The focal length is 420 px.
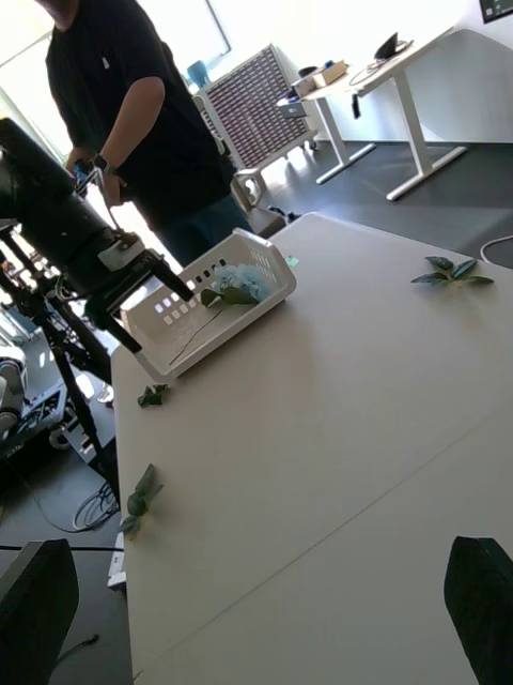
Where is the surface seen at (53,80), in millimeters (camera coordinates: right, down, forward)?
(-607, -810, 1278)

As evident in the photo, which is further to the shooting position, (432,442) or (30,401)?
(30,401)

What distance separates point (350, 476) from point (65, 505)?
81.14 inches

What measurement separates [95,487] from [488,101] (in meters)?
3.031

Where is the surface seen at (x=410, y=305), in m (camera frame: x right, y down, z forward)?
(0.268, -0.064, 0.703)

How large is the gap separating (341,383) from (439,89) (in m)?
2.796

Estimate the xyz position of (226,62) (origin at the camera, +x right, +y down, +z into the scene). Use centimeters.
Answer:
(-25.4, -283.7, 419.6)

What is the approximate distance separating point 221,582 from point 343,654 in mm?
168

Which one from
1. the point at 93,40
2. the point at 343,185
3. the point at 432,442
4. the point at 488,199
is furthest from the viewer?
the point at 343,185

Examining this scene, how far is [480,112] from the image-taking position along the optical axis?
2476 mm

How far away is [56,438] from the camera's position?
8.139 ft

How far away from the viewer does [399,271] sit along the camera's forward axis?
789 mm

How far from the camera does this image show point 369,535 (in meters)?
0.454

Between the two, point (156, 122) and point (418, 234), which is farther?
point (418, 234)

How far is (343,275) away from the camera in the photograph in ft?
2.885

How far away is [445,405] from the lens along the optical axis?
0.527m

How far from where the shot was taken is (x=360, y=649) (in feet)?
1.252

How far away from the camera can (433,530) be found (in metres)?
0.425

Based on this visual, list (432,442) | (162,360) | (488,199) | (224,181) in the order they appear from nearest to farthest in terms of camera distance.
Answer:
(432,442) < (162,360) < (224,181) < (488,199)

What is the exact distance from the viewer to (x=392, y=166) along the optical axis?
3149mm

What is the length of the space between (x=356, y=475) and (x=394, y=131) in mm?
3524

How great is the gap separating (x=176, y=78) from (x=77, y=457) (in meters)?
2.041

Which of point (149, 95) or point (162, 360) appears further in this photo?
point (149, 95)
